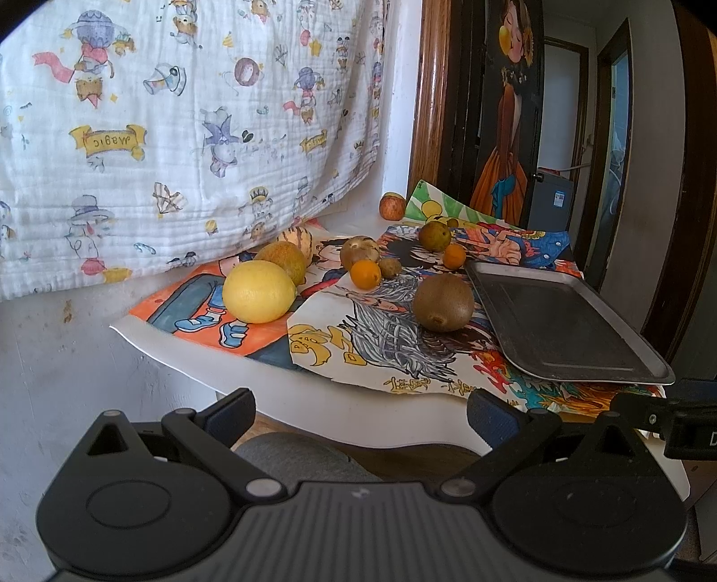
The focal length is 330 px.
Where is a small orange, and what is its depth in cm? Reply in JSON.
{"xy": [364, 271], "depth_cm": 36.3}
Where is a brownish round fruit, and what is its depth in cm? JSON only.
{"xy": [444, 304], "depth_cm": 27.9}
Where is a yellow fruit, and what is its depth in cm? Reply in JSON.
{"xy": [257, 293], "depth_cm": 25.9}
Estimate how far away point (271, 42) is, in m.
0.28
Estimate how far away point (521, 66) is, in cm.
103.6
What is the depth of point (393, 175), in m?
0.83
